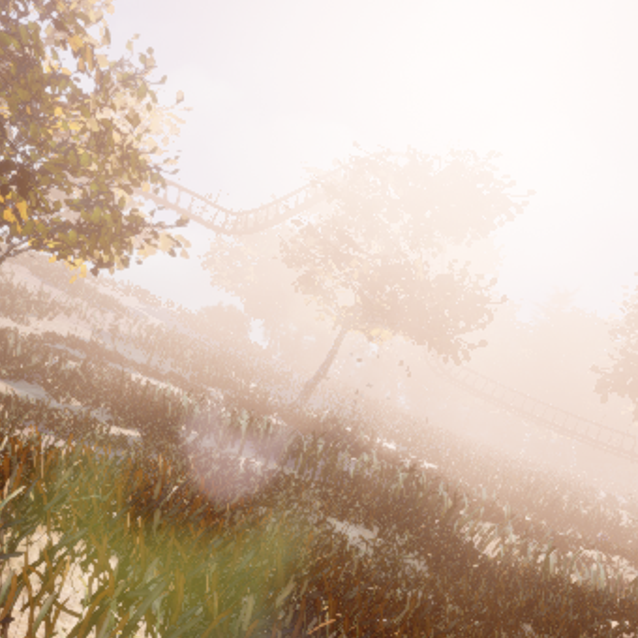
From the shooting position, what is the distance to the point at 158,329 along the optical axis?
41.1 meters

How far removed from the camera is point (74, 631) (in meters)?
2.15

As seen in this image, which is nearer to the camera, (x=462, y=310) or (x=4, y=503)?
(x=4, y=503)

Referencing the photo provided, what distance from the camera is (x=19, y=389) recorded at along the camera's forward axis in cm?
1333

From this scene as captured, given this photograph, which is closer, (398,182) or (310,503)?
(310,503)

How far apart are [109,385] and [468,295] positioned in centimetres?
1955

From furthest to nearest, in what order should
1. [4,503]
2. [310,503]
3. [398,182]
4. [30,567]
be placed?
[398,182] → [310,503] → [4,503] → [30,567]

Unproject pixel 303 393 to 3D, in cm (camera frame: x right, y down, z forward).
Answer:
(-93, 404, 3135)

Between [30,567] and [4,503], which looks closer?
[30,567]

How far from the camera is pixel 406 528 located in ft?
35.8

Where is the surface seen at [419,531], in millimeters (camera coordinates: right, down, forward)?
(1840, 4006, 10961)

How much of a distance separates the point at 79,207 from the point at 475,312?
24.1 m

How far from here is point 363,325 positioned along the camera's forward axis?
34.8 metres

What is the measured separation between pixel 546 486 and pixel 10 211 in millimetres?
35243

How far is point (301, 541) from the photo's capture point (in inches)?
269

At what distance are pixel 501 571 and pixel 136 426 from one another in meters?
7.85

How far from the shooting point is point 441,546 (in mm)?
11479

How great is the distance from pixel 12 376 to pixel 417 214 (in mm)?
21340

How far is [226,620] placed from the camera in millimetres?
2658

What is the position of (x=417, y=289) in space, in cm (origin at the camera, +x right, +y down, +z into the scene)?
(493, -131, 3133)

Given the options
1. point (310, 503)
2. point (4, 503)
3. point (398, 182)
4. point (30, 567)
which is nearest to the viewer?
point (30, 567)

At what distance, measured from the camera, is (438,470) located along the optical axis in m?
29.6

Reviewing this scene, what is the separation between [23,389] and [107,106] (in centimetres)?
664
